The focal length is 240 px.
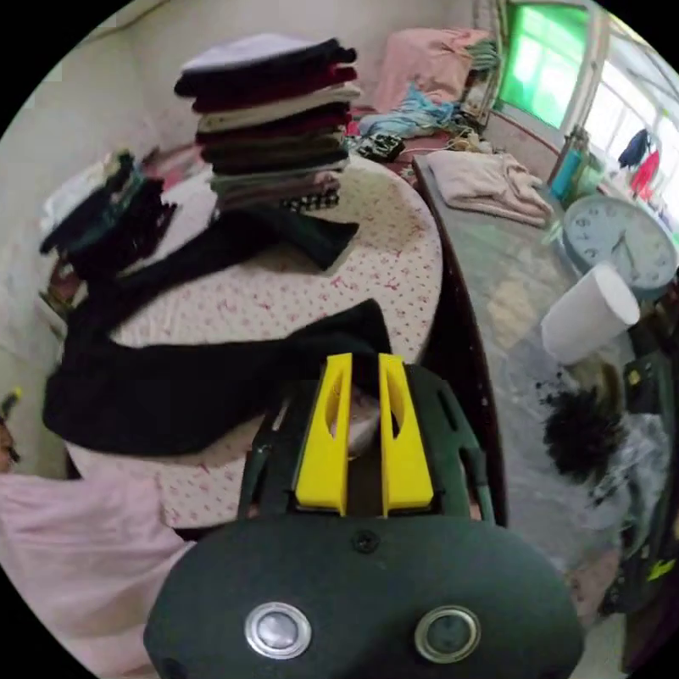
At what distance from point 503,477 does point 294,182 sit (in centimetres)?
73.0

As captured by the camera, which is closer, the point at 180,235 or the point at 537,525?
the point at 537,525

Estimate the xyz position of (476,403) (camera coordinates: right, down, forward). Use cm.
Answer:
(22.1, 10.0, 33.3)

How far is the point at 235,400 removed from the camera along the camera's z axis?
348mm

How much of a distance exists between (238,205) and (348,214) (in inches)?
11.75

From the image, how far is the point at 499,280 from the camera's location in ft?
1.258

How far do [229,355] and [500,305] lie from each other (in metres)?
0.477

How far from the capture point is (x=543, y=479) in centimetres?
21.6

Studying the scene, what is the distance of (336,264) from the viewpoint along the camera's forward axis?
18.69 inches

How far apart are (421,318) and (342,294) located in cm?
15.1

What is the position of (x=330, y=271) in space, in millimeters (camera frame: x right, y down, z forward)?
(-20, -136, 468)

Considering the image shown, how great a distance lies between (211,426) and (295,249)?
392 mm

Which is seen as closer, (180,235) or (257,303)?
(257,303)

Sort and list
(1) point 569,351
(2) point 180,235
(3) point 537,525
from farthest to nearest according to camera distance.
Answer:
(2) point 180,235 > (1) point 569,351 > (3) point 537,525

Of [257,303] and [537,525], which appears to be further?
[257,303]

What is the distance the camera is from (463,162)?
0.502 meters

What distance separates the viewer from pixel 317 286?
0.452 metres

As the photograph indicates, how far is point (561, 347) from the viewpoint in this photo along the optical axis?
28.0 centimetres

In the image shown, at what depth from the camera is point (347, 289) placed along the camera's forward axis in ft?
1.450

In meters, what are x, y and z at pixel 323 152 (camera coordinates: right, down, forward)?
(-0.046, -0.435, 0.461)

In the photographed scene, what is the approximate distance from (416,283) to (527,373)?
10.11 inches

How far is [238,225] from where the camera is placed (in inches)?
18.98

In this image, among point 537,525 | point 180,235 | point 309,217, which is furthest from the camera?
point 180,235
